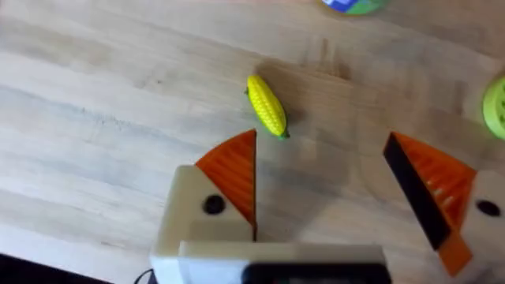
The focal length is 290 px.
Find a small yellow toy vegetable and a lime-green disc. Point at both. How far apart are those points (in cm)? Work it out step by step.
Small yellow toy vegetable: at (267, 106), depth ≈ 37.1 cm
Lime-green disc: at (496, 108), depth ≈ 40.4 cm
Gap in the image plane ≈ 32.4 cm
Depth gap = 40.4 − 37.1 = 3.3 cm
Distance = √(gap in the image plane² + depth gap²) = √(32.4² + 3.3²) = 32.6 cm
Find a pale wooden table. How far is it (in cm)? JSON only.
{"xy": [102, 118], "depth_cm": 39.6}
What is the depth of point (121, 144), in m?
0.394
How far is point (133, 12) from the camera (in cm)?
41.1
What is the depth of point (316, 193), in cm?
40.3
